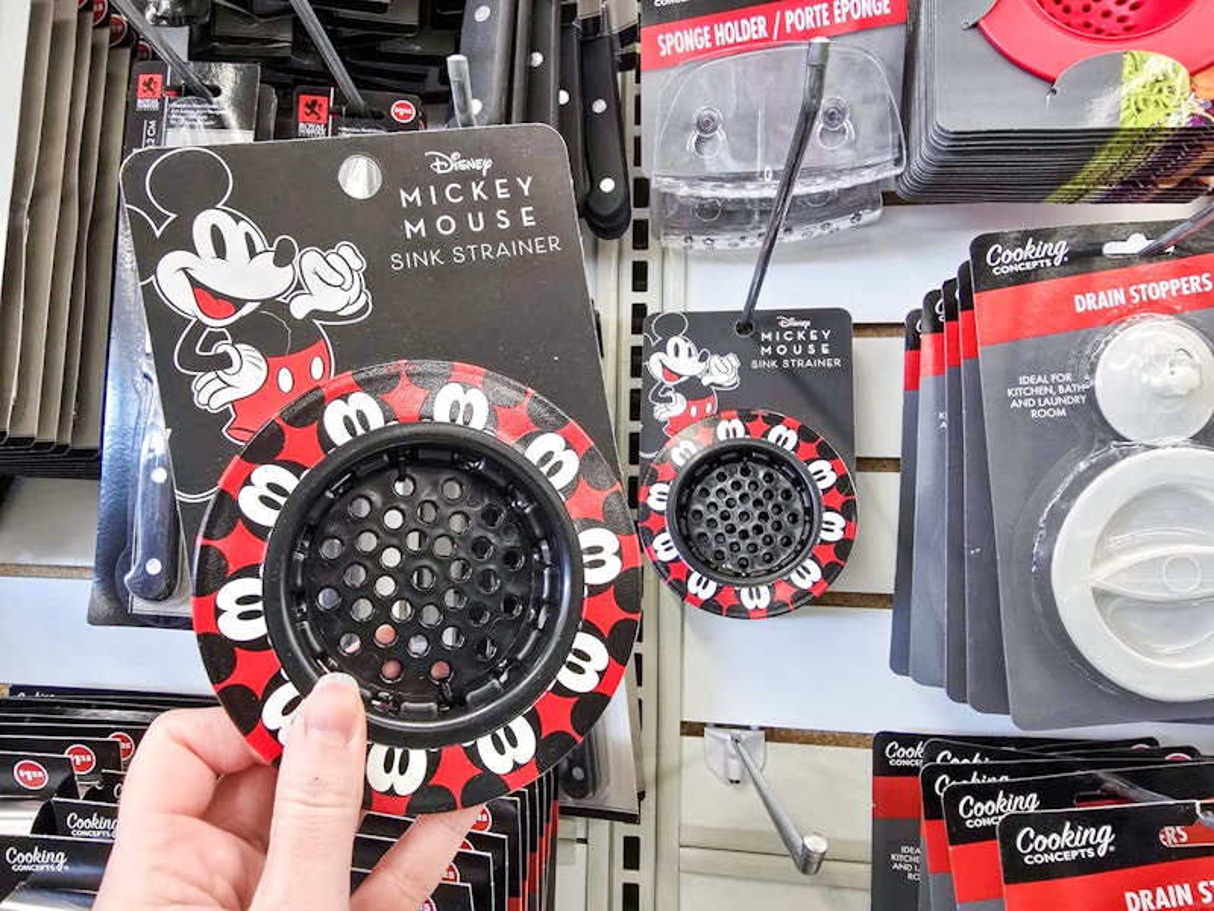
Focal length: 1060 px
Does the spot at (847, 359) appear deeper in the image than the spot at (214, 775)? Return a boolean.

true

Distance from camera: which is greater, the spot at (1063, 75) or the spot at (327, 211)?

the spot at (1063, 75)

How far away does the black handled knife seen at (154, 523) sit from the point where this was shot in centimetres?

about 57cm

